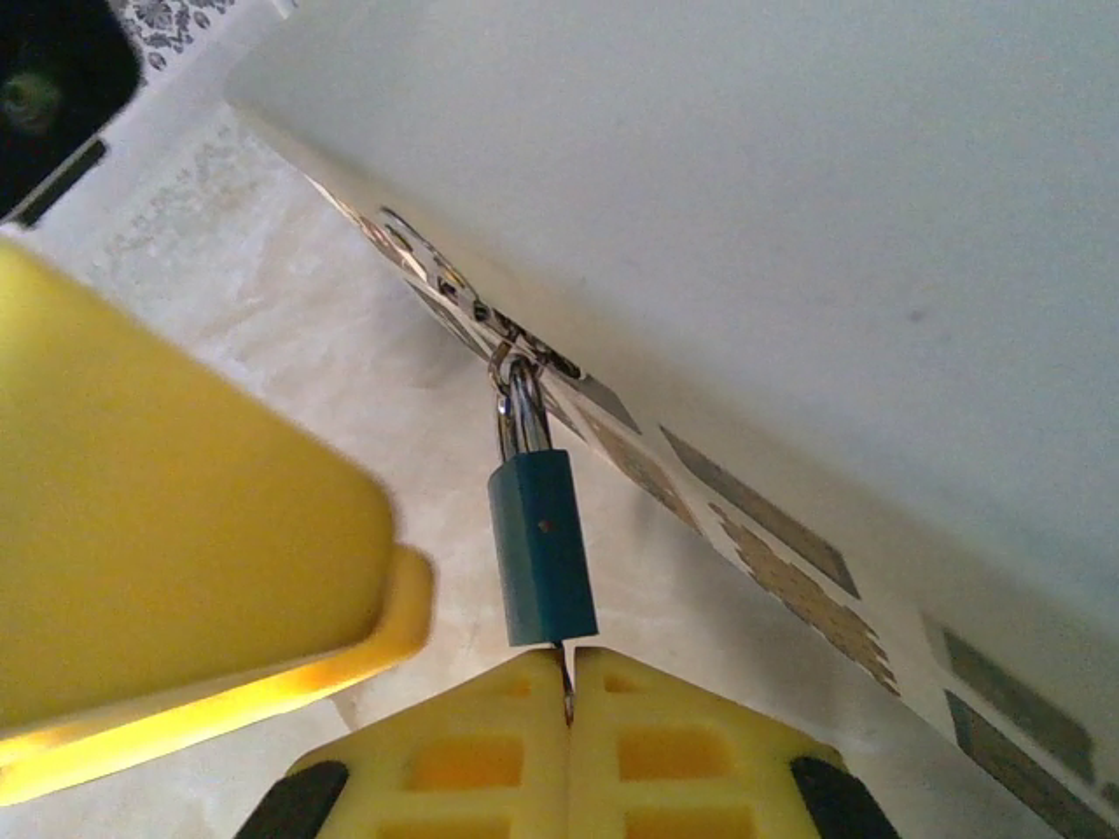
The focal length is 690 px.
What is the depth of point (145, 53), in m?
0.598
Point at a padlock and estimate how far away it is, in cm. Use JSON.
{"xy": [537, 532], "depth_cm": 8.7}
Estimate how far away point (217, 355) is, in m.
0.278
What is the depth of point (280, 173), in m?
0.379
